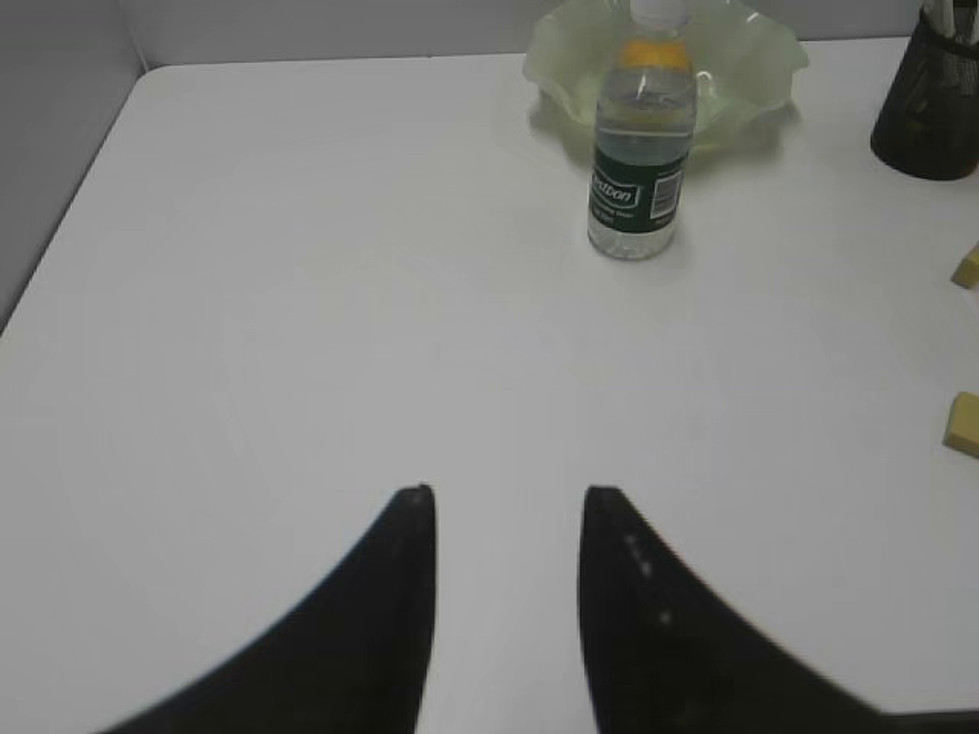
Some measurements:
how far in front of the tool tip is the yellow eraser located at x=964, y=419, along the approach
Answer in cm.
Still 26.0 cm.
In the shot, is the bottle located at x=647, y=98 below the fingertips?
No.
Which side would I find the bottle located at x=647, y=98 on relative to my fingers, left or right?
Right, as far as I can tell.
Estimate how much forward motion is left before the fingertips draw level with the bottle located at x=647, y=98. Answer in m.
Roughly 0.342 m.
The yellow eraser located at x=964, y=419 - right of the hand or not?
Yes
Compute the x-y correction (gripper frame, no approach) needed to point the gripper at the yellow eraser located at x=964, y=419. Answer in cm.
It's 24.7 cm right and 11.0 cm down in the gripper's frame.
